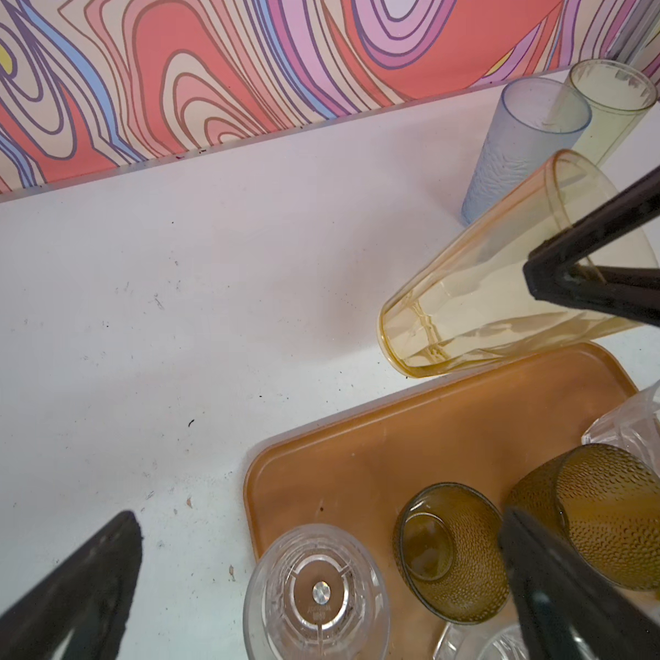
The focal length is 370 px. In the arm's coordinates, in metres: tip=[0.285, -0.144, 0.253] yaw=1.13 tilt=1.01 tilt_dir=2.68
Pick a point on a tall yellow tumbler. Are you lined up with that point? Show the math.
Tall yellow tumbler: at (502, 286)
Spot straight below the gripper: (309, 555)
Offset right in the picture ≈ 0.092 m
Offset up in the picture ≈ 0.101 m
Picture right, in the arm's axes = (cos(yaw), sin(yaw)) = (cos(1.13), sin(1.13)) = (0.427, 0.904)
Picture up, in the arm's axes = (-sin(yaw), cos(yaw)) = (-0.904, 0.427)
Move = offset right × picture right + offset up × picture up = 0.092 × (0.427, 0.904) + 0.101 × (-0.904, 0.427) = (-0.052, 0.126) m
New position = tip + move = (0.285, -0.144) + (-0.052, 0.126) = (0.233, -0.018) m
Length of the move = √((-0.052)² + 0.126²) = 0.136 m
Lined up (within 0.02 m)? 0.136 ≥ 0.02, so no
